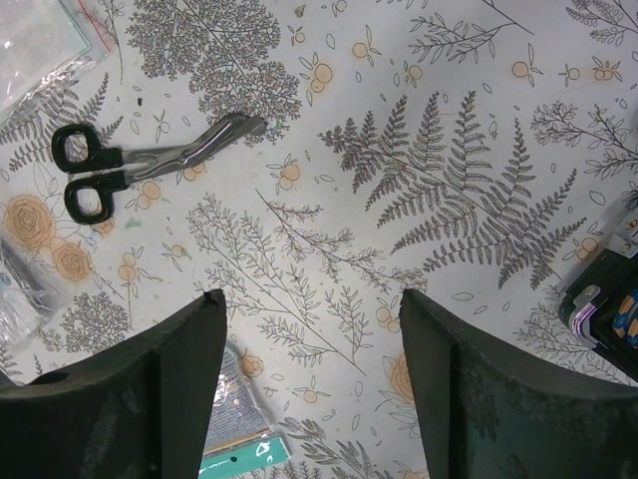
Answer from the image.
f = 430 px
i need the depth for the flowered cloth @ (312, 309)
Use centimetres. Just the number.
27.9
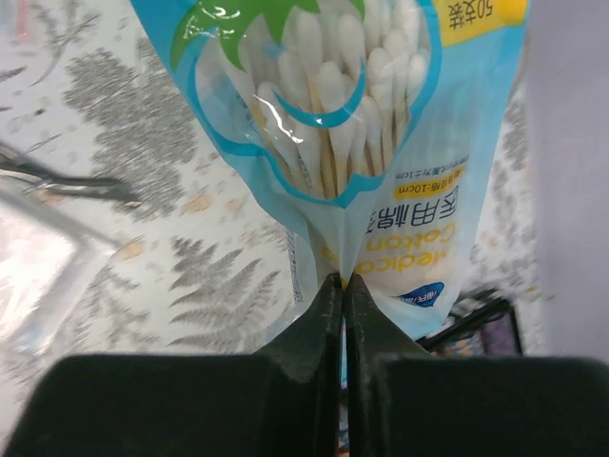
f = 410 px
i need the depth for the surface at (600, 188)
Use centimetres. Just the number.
40.5
